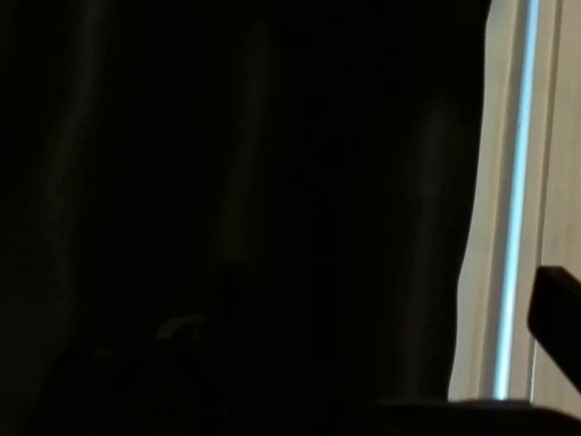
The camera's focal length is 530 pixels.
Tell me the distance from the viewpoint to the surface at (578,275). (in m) 0.365
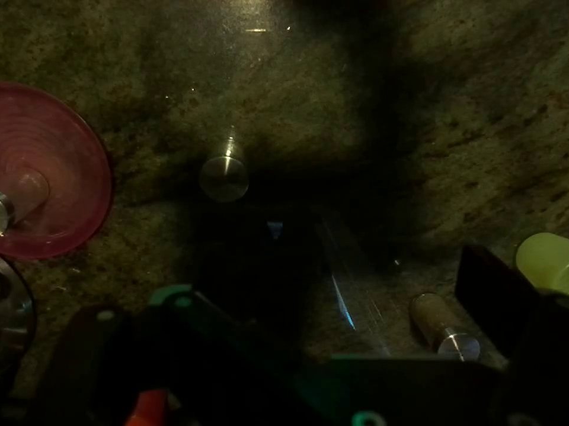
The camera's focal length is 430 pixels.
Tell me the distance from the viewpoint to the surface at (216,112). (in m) 0.277
